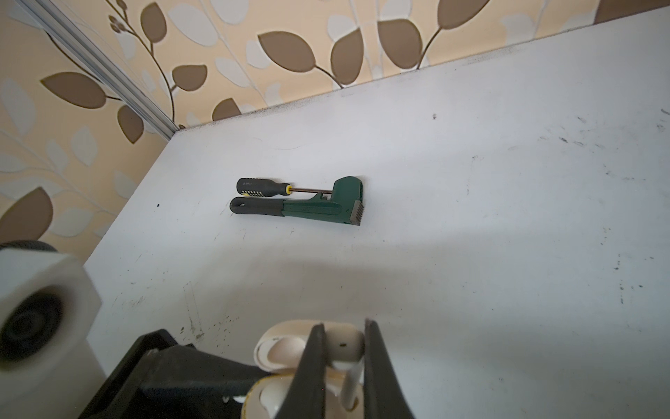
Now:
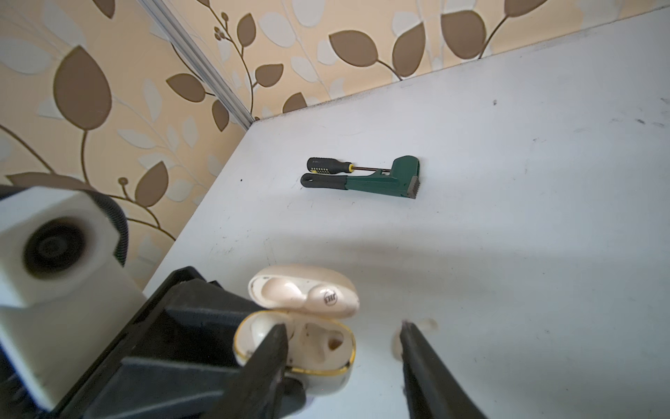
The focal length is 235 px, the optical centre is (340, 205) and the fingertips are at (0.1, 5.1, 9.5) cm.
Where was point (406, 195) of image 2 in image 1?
[349, 222]
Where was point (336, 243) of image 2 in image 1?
[272, 285]
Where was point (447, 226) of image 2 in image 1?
[394, 258]
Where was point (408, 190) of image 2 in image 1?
[351, 217]
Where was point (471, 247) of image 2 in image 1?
[420, 282]
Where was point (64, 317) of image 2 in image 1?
out of view
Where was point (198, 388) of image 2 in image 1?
out of view
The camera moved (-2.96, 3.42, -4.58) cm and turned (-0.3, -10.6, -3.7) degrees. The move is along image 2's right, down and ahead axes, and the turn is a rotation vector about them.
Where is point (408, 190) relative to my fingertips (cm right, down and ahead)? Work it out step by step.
Same point in image 1: (351, 217)
Lens distortion: small, but non-square pixels can throw off triangulation
Estimated depth ≈ 32.6 cm
Right of the camera ≈ 9.5 cm
Down from the camera ≈ -1.8 cm
Offset = (right, down, depth) - fingertips = (9.5, -1.8, 32.6) - (0.1, 5.1, 9.5) = (9.4, -6.9, 23.1) cm
Would closing now pinch that exact spot? no
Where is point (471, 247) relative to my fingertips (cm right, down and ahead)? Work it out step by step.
Same point in image 1: (420, 282)
Lens distortion: small
Without the rotation = (420, 282) rotated by (0.3, 10.6, 3.7) degrees = (466, 294)
Parallax in y = 294 - 247 = 47 px
Pixels from centre = 294 - 205 = 89 px
Depth = (focal length * move down - pixels from centre * move ahead) / parallax = (235 * 3.42 - 89 * (-4.58)) / 47 = (803.7 - (-407.62)) / 47 = 1211.32 / 47 = 25.8 cm
Right of the camera ≈ 14.5 cm
Down from the camera ≈ 4.3 cm
Offset = (right, down, depth) - fingertips = (14.5, 4.3, 25.8) - (0.1, 5.1, 9.5) = (14.4, -0.8, 16.3) cm
Would closing now pinch that exact spot? no
